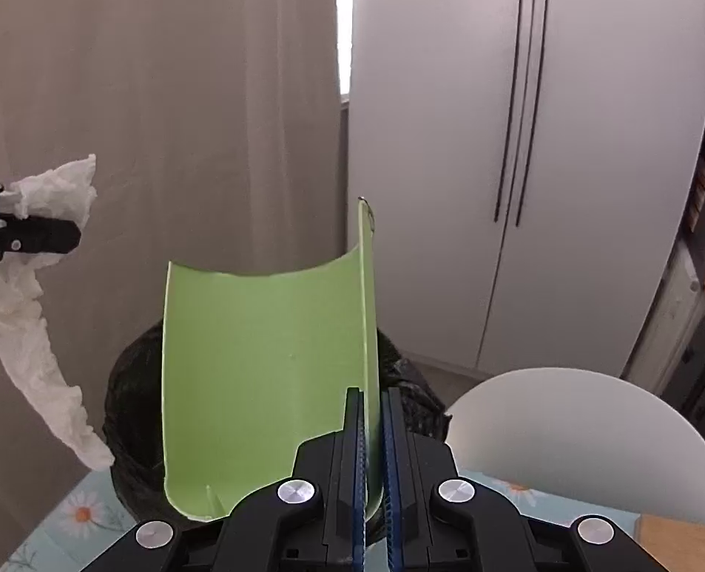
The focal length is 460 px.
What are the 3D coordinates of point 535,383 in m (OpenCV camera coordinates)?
(0.218, 0.117, 0.505)

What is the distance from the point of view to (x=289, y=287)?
17.2 cm

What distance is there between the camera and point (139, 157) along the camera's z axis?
26.10 inches

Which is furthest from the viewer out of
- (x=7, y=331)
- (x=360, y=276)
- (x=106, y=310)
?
(x=106, y=310)

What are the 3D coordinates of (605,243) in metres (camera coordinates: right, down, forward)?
(0.704, -0.120, 1.127)

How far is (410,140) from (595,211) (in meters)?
0.554

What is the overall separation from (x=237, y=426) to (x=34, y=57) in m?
0.586

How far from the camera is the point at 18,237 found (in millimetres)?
170

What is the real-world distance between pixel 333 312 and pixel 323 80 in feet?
3.635

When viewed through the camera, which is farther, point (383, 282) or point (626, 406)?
point (383, 282)

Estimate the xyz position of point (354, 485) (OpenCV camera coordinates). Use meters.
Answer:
(0.000, 0.041, 0.086)

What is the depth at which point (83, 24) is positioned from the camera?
1.580ft

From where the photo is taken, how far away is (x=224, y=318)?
0.172 metres

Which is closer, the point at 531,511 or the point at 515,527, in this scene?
the point at 515,527

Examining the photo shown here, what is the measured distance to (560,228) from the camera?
1.171 meters

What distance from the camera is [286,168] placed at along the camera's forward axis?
3.468 ft

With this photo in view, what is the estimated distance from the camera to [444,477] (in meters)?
0.088

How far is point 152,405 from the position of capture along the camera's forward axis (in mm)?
362

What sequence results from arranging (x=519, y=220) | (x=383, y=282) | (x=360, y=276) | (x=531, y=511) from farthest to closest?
(x=383, y=282) → (x=519, y=220) → (x=531, y=511) → (x=360, y=276)

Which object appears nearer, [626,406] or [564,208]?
[626,406]

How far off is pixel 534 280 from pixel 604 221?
0.284m

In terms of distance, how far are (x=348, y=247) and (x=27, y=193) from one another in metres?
1.380

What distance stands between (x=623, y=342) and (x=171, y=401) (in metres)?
1.424
